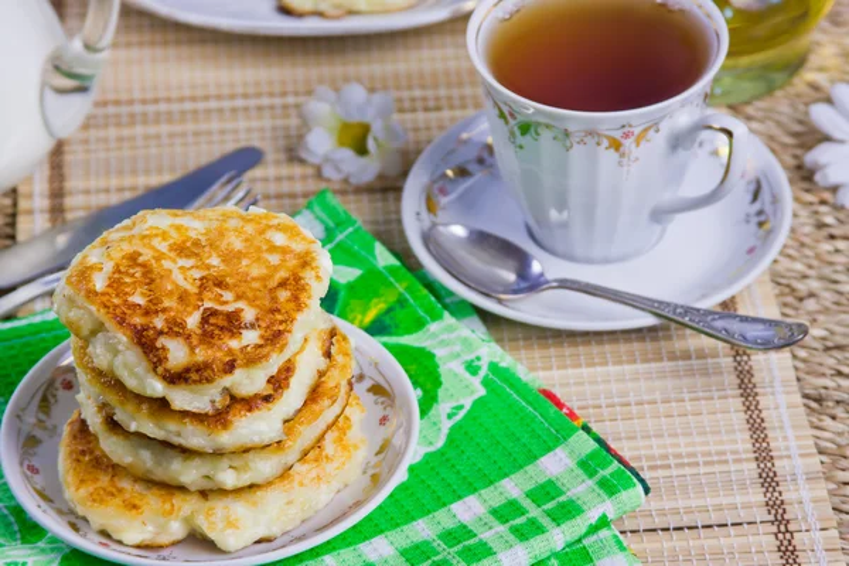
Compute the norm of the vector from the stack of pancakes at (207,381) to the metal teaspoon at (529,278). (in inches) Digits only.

6.5

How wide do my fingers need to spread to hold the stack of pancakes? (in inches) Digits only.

4.1

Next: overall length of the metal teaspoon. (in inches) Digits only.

5.6

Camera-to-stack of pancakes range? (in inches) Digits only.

19.0

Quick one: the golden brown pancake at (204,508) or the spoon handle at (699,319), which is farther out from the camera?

spoon handle

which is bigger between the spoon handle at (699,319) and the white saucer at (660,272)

white saucer

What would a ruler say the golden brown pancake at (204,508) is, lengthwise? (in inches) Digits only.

3.5

